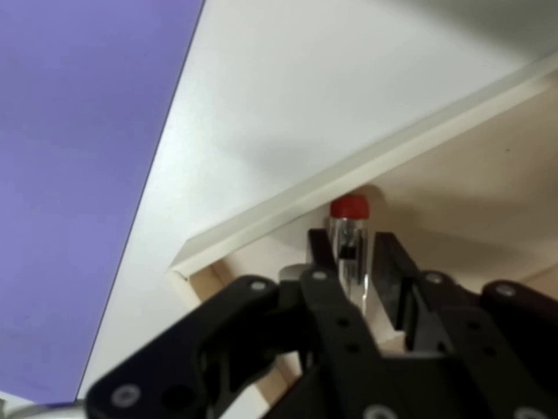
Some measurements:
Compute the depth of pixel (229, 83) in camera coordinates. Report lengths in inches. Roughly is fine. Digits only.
7

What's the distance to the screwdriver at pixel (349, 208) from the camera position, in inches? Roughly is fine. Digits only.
7

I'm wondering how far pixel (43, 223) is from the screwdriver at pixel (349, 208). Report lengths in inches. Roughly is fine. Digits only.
5

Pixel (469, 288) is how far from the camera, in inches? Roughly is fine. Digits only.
8

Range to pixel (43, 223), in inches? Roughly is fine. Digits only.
7

